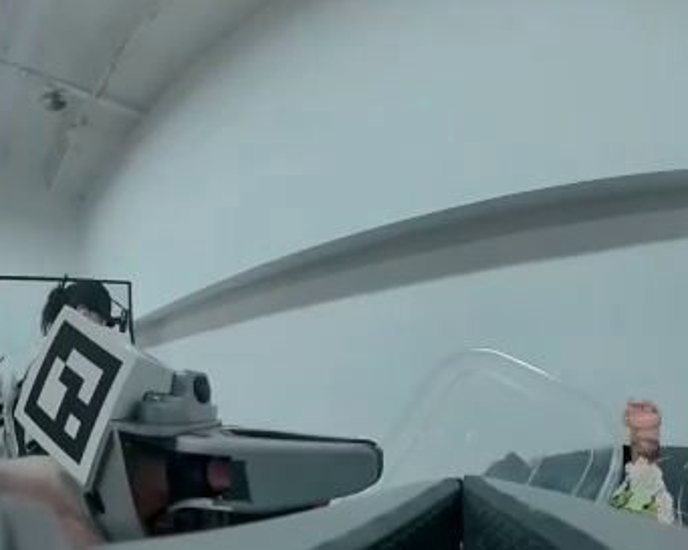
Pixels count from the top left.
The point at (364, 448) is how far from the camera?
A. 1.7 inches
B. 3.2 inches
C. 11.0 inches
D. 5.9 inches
D
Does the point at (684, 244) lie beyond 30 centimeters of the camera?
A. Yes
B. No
A
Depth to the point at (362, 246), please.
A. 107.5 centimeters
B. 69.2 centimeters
A
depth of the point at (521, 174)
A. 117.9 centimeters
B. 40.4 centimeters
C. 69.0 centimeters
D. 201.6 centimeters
C
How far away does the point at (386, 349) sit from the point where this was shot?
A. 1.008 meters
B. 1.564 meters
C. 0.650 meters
A
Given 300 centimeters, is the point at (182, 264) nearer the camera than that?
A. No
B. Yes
B
